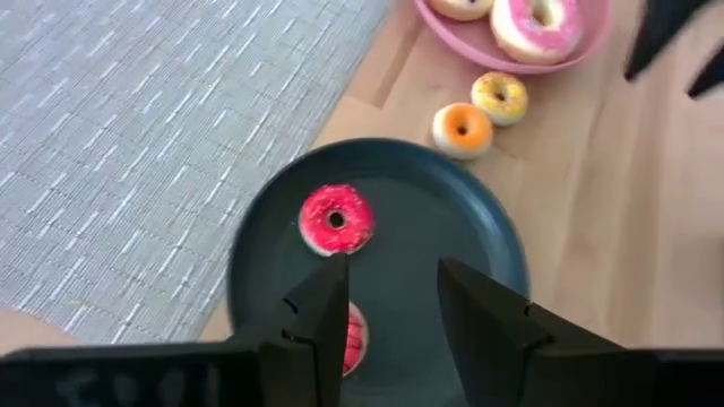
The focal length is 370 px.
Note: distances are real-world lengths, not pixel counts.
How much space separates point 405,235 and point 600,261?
0.17m

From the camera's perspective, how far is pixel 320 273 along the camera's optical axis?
0.09 m

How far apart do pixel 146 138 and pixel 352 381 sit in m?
0.24

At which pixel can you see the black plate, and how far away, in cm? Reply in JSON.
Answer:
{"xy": [475, 244], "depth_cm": 28.6}

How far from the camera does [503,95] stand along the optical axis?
1.083 ft

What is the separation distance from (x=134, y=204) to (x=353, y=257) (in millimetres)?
164

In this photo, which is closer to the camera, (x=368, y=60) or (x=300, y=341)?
(x=300, y=341)

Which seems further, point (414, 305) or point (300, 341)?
point (414, 305)

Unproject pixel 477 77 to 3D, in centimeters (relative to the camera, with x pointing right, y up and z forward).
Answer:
(10.8, 12.4, 35.0)

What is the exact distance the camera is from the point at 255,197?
263 millimetres

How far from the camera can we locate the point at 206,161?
0.28 m

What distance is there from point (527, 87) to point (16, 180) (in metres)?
0.44

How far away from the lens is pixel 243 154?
29.2cm

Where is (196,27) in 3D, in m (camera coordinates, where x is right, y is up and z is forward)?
(-0.153, 0.162, 0.328)

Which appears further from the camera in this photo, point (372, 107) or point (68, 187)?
point (372, 107)

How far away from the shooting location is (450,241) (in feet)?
0.95

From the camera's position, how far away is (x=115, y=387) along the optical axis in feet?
0.12

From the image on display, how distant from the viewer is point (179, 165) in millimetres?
280
